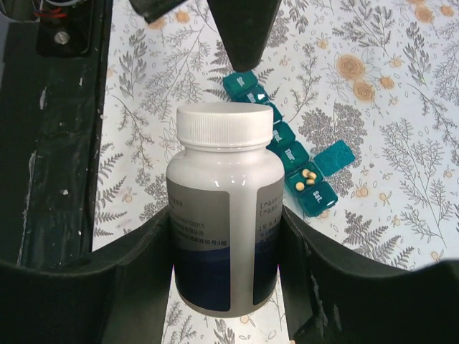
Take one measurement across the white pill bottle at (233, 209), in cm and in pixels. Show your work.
Actual size ≈ 4.5 cm
Edge pixels: (170, 209), (281, 209)
Apparent size = 281 - 170 = 111 px
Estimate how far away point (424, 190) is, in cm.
35.0
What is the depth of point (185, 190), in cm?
10.4
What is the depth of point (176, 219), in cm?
11.4
